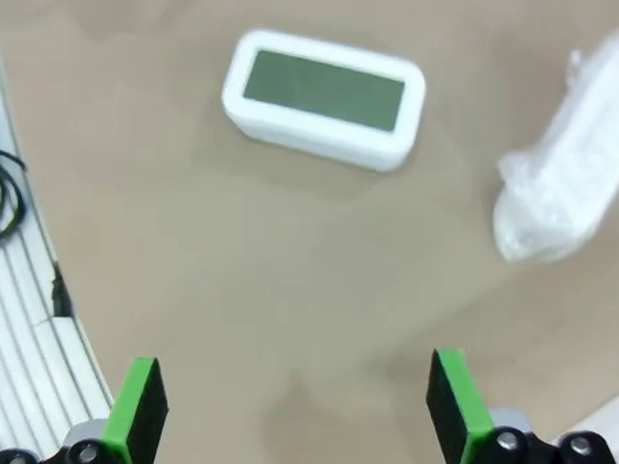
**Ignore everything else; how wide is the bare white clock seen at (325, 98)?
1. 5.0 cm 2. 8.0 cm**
2

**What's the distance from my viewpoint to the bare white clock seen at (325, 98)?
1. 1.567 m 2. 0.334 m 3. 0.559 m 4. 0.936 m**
2

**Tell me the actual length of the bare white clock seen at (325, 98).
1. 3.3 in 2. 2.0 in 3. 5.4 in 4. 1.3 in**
3

